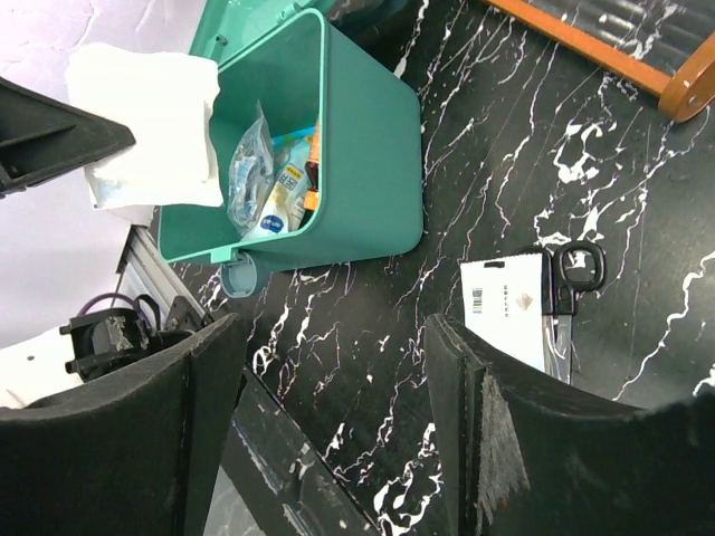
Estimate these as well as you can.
1. Find the depth of the spot at pixel (651, 77). Report lengths in millimeters.
around 238 millimeters
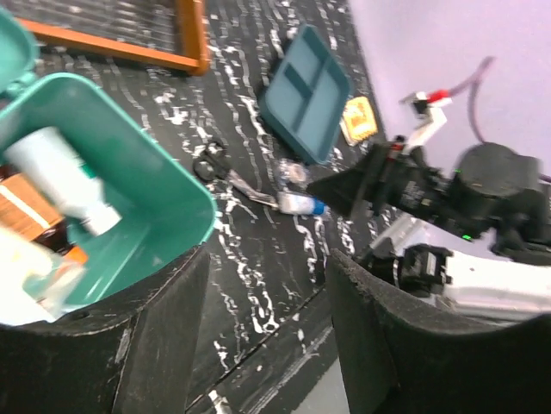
2. Find the depth of the spot at pixel (204, 107). Report lengths in millimeters.
around 444 millimeters
